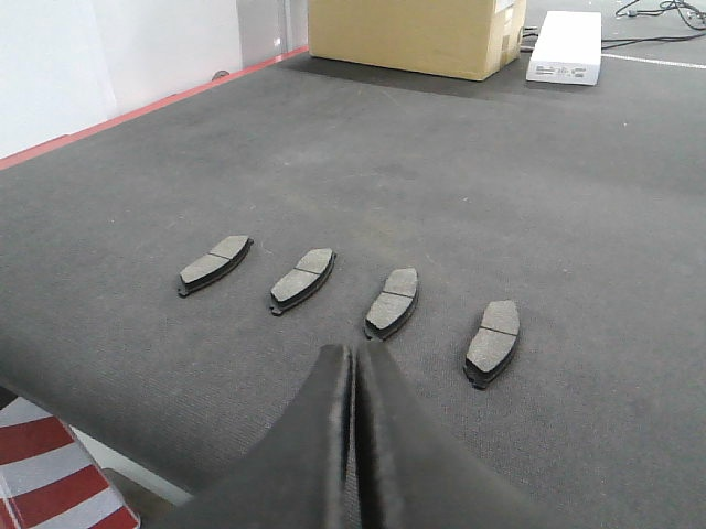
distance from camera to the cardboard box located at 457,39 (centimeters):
115
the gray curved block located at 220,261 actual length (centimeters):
10
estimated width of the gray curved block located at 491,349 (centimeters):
3
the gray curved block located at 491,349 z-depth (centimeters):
47
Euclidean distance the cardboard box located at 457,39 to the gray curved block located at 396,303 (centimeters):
82
